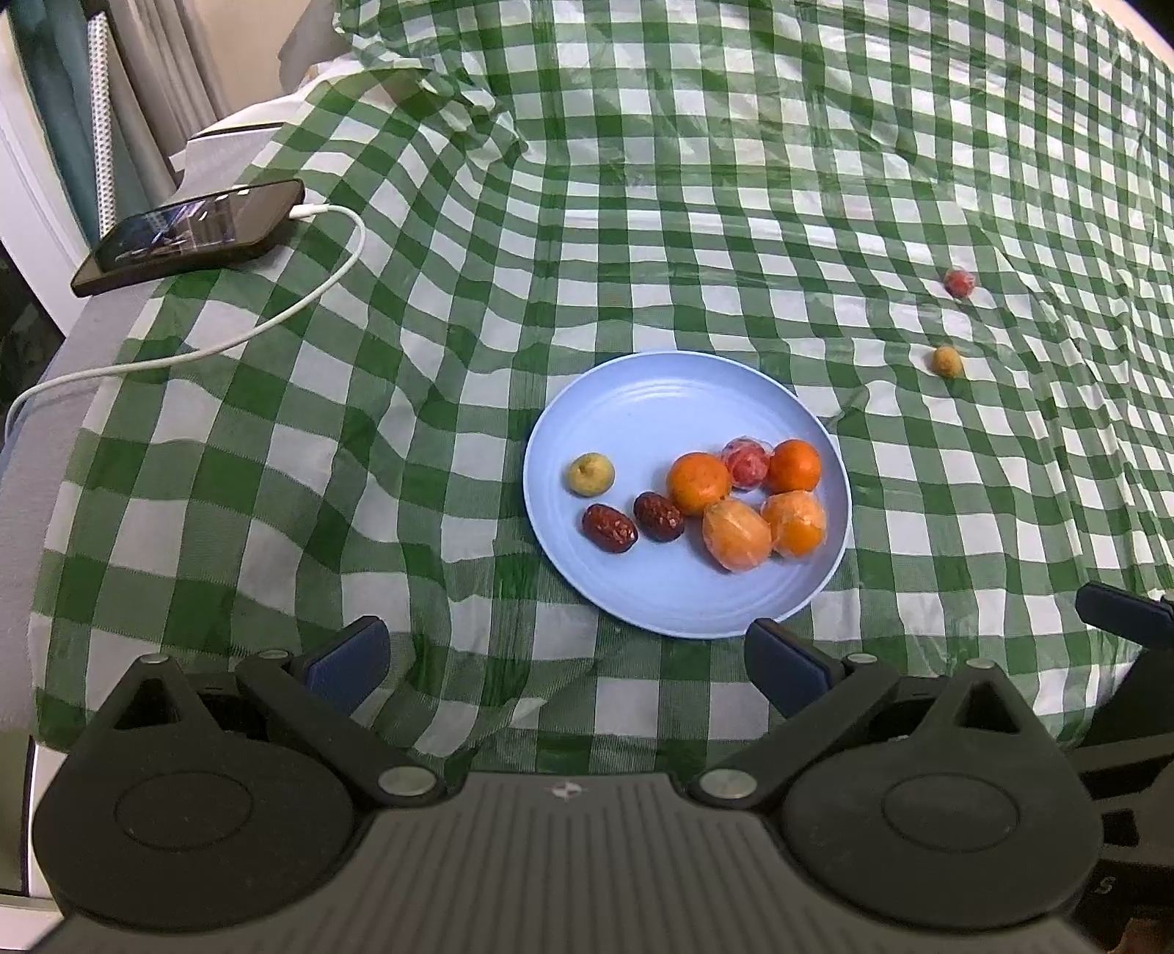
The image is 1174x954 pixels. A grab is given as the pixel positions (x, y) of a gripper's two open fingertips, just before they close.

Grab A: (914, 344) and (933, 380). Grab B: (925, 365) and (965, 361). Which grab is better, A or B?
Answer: B

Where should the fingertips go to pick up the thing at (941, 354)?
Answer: [[925, 350], [966, 377]]

